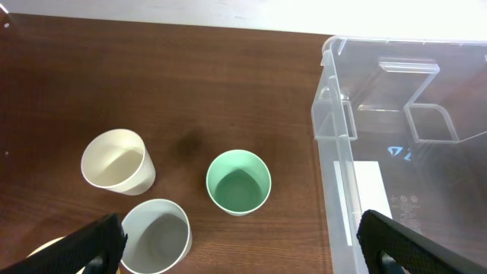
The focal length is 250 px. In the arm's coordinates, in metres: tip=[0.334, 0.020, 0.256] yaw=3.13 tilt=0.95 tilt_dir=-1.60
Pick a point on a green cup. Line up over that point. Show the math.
Green cup: pixel (239, 174)
Where the gripper would land: (238, 257)
Gap right in the image: about -0.001 m
Gap up in the image: about 0.108 m
Image right, in the arm's axes = (cos(yaw), sin(yaw)) = (cos(3.13), sin(3.13)) = (-1.000, 0.012)
Image up, in the arm's axes = (-sin(yaw), cos(yaw)) = (-0.012, -1.000)
Move = gap right * image right + gap up * image up = -0.001 * (-1.000, 0.012) + 0.108 * (-0.012, -1.000) = (0.000, -0.108) m
Target = tip + move = (0.334, 0.020) + (0.000, -0.108) = (0.334, -0.088) m
Length of the move = sqrt(0.000^2 + (-0.108)^2) = 0.108 m
Lined up already (within 0.02 m)? 0.108 >= 0.02, so no
